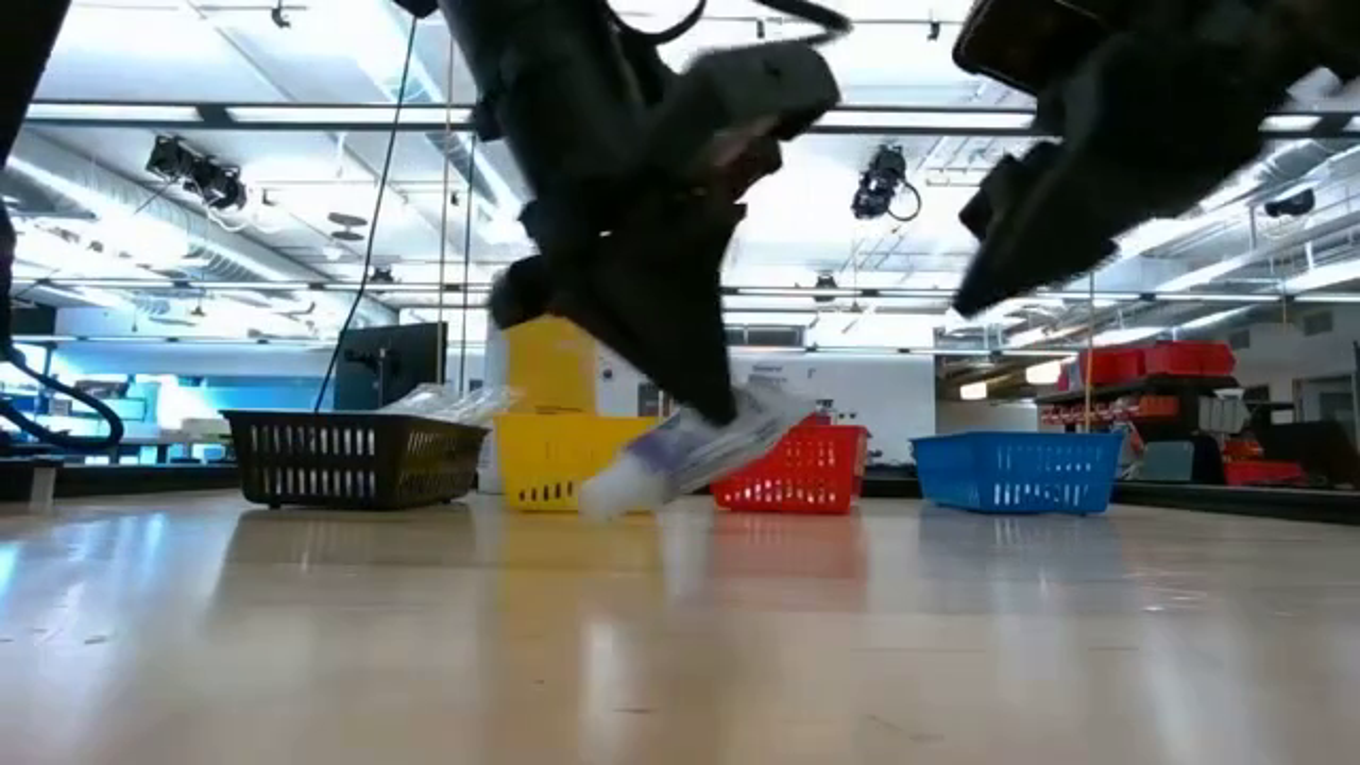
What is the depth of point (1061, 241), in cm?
22.4
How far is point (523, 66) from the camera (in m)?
0.233
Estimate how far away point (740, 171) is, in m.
0.297
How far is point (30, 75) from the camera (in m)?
0.376
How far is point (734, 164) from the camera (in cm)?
29.1
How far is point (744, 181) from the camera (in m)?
0.306
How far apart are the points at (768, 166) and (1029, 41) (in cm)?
10.9
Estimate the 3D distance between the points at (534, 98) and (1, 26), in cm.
33.6
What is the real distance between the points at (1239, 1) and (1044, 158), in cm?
8.6
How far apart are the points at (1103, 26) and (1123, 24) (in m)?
0.011
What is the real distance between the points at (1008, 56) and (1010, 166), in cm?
4.3
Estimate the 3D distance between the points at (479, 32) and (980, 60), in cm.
19.9
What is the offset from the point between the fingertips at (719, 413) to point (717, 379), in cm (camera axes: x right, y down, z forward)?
-0.1, -1.3, -0.7
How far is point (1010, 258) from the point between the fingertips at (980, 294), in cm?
2.1
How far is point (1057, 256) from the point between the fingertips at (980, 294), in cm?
2.8
